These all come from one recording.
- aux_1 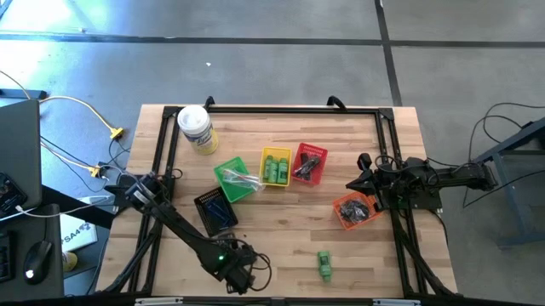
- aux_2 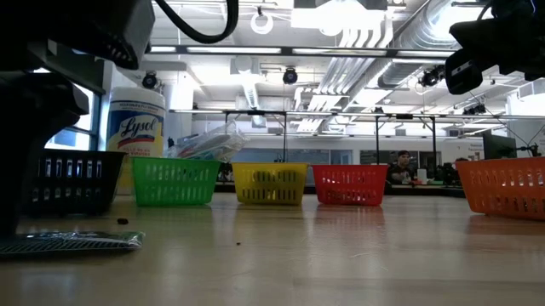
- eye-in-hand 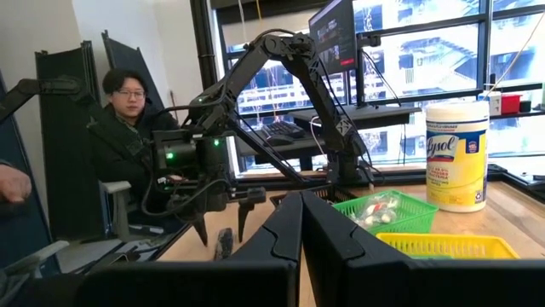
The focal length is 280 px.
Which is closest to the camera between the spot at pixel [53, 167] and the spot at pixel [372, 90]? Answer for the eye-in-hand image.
spot at pixel [53, 167]
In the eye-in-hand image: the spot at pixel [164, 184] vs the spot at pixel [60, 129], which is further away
spot at pixel [60, 129]
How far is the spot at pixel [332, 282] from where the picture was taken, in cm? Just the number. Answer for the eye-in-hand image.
7
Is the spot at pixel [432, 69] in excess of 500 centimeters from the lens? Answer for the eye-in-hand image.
nope
